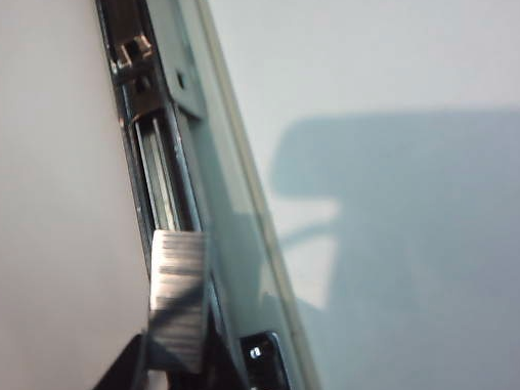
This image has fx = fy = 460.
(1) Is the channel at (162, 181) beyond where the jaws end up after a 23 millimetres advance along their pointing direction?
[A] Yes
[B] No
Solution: A
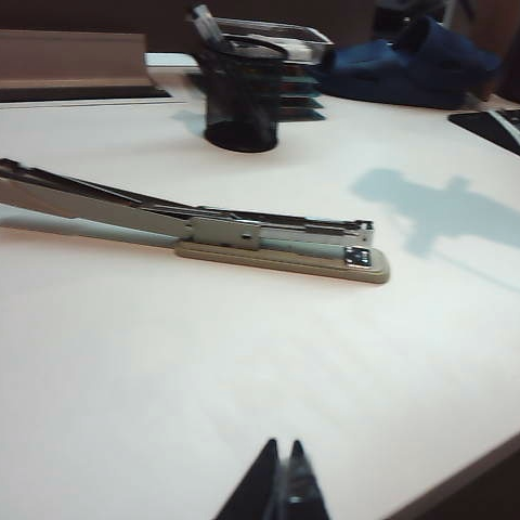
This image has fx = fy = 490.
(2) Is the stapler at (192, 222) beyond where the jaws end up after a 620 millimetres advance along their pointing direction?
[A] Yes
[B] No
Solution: B
